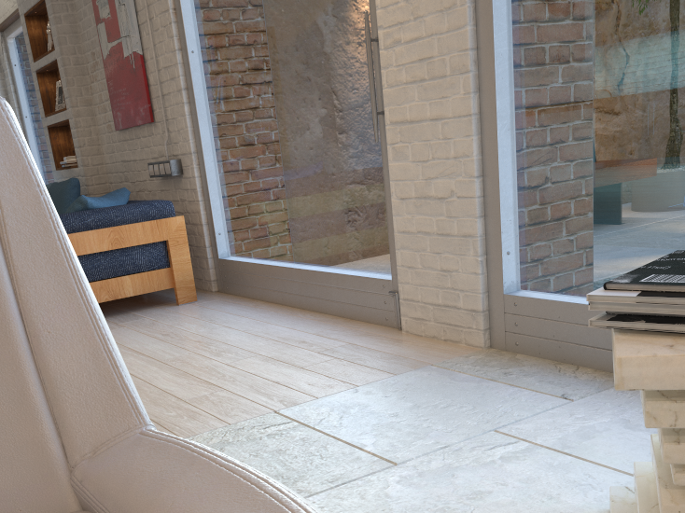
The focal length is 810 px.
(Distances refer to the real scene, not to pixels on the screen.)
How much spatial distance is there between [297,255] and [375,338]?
1073 mm

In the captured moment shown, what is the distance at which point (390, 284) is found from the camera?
381 cm

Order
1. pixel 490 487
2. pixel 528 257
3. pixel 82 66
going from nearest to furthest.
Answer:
pixel 490 487, pixel 528 257, pixel 82 66

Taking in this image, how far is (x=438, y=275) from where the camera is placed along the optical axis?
11.3ft

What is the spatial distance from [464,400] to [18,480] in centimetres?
182

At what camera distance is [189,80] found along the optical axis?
5.21m

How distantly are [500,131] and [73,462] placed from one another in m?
2.36

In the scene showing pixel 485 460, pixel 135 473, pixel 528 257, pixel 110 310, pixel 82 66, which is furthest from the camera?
pixel 82 66

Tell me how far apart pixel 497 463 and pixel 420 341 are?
4.61 ft

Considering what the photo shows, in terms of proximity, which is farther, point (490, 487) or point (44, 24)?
point (44, 24)

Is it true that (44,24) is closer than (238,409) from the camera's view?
No

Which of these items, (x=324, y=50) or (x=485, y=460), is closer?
(x=485, y=460)

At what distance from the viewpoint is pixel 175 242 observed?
16.6ft

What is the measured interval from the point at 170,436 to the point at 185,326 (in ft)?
11.2

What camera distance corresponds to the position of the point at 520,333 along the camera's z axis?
3156 millimetres

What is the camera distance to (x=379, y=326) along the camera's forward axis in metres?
3.89

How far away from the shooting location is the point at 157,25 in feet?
17.6

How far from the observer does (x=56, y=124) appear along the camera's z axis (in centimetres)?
704

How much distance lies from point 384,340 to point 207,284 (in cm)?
215

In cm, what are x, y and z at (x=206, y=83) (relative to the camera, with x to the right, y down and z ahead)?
(-82, -102, 516)

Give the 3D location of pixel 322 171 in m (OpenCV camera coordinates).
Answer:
(-0.10, -0.42, 4.25)

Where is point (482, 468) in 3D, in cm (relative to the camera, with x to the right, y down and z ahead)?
(37, 55, 211)

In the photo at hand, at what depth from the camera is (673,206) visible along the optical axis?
2.63m
